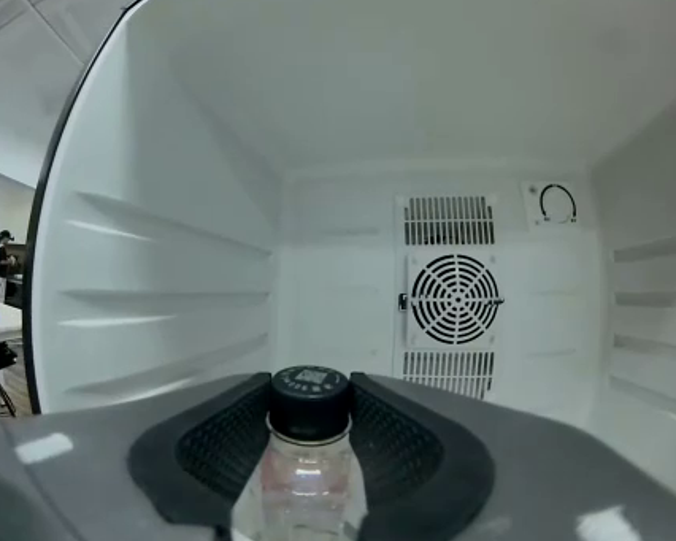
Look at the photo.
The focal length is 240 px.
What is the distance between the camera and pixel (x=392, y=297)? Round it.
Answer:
22cm
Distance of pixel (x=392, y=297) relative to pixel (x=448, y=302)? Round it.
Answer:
5cm
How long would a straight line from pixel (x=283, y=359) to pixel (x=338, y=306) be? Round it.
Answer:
8cm
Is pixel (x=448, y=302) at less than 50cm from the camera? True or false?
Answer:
True
